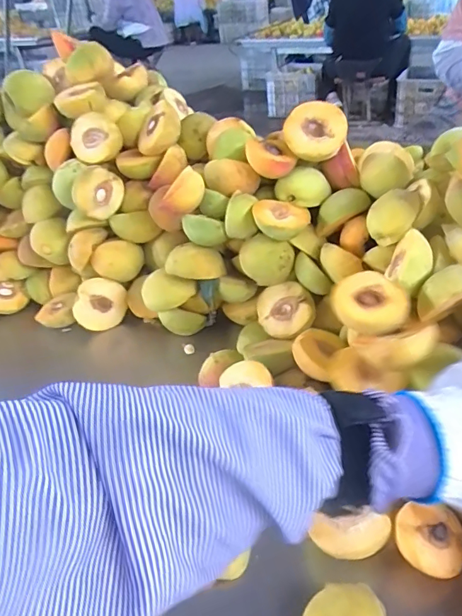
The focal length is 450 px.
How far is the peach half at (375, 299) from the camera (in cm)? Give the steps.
Endpoints: (330, 303), (410, 303)
Physical size ≈ 7.2 cm
Size in pixels = 410 - 330 = 80 px
Depth = focal length · physical size / size in pixels = 450 · 7.2 / 80 = 40.5 cm
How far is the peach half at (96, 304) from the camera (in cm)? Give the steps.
Endpoints: (72, 306), (127, 306)
Physical size ≈ 7.2 cm
Size in pixels = 127 - 72 = 55 px
Depth = focal length · physical size / size in pixels = 450 · 7.2 / 55 = 58.9 cm
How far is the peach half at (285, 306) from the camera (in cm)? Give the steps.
Endpoints: (256, 310), (315, 310)
Physical size ≈ 6.9 cm
Size in pixels = 315 - 256 = 59 px
Depth = focal length · physical size / size in pixels = 450 · 6.9 / 59 = 52.6 cm
